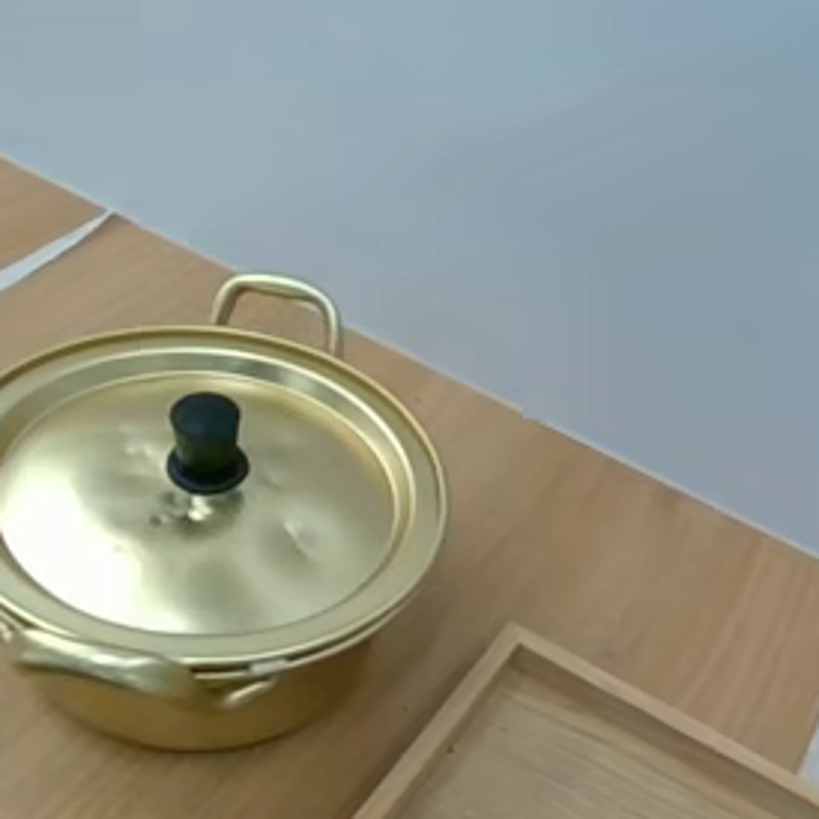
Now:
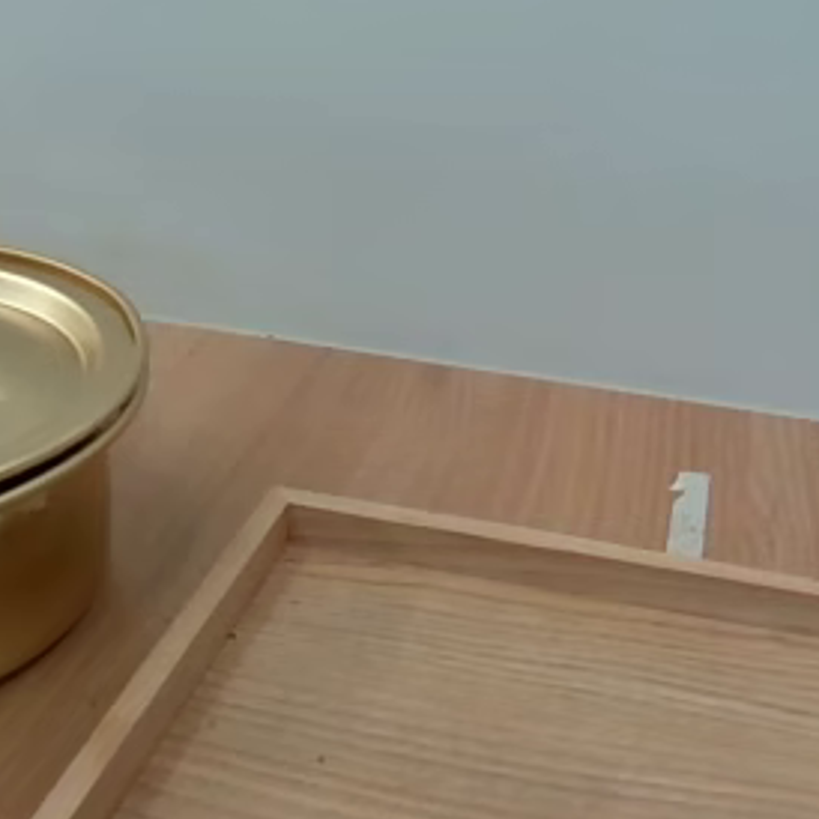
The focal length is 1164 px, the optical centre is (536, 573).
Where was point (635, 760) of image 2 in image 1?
out of view
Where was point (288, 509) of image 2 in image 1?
[517, 648]
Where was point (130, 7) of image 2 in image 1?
[501, 145]
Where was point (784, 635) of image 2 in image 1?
out of view
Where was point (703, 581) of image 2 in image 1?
out of view
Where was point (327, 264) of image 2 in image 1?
[604, 383]
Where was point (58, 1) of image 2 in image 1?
[444, 122]
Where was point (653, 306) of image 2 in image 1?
out of view
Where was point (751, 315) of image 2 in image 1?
out of view
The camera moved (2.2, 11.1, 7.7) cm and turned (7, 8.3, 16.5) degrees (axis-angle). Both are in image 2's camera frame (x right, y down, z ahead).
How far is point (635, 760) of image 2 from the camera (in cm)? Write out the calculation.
Same point in image 1: out of view, so can't triangulate
Estimated depth ≈ 29.8 cm
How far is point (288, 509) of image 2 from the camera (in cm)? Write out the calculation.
Same point in image 1: (517, 648)
Lens distortion: small
Without the rotation = (517, 648) rotated by (-7, -8.3, -16.5) degrees = (391, 820)
Shift in y = 820 - 509 = 311 px
Pixels from centre = 820 - 573 = 247 px
Depth = (focal length · move down - pixels from centre · move ahead) / shift = (1164 · 11.1 - 247 · 7.7) / 311 = (12920.4 - 1901.9) / 311 = 11018.5 / 311 = 35.4 cm
